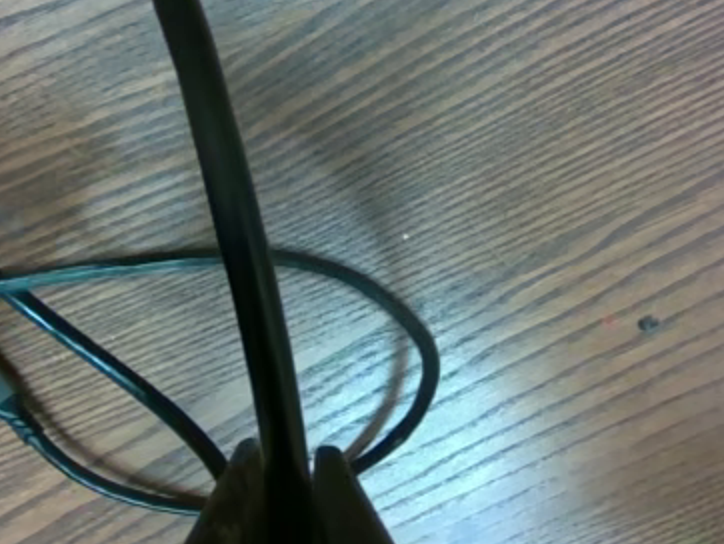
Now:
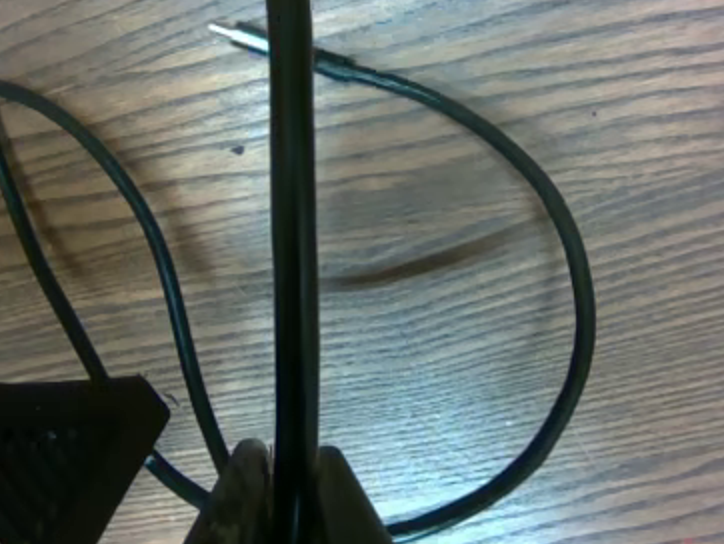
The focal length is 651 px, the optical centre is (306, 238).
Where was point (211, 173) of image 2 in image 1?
[2, 14]
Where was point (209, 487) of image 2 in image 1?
[100, 387]
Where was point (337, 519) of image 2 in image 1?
on the gripper
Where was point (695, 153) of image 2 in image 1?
out of view
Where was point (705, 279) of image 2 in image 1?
[576, 27]
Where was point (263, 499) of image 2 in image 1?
on the gripper
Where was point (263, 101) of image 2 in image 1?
out of view
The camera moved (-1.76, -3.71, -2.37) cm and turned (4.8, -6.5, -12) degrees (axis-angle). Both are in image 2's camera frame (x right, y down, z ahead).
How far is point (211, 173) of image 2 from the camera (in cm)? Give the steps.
In image 1: (2, 14)
Lens distortion: small
With the camera's turn undone = (2, 14) rotated by (-4.8, 6.5, 12) degrees = (137, 34)
Parallax in y = 34 - 173 = -139 px
Pixels from centre = 34 - 238 = -204 px
Depth = (focal length × move down - pixels from centre × move ahead) / parallax = (651 × (-3.71) - (-204) × (-2.37)) / (-139) = (-2415.21 - 483.48) / (-139) = -2898.69 / (-139) = 20.9 cm
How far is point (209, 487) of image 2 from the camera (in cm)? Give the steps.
In image 1: (100, 387)
Lens distortion: small
With the camera's turn undone = (100, 387) rotated by (-4.8, 6.5, 12) degrees = (144, 401)
Parallax in y = 401 - 487 = -86 px
Pixels from centre = 401 - 238 = 163 px
Depth = (focal length × move down - pixels from centre × move ahead) / parallax = (651 × (-3.71) - 163 × (-2.37)) / (-86) = (-2415.21 - (-386.31)) / (-86) = -2028.9 / (-86) = 23.6 cm
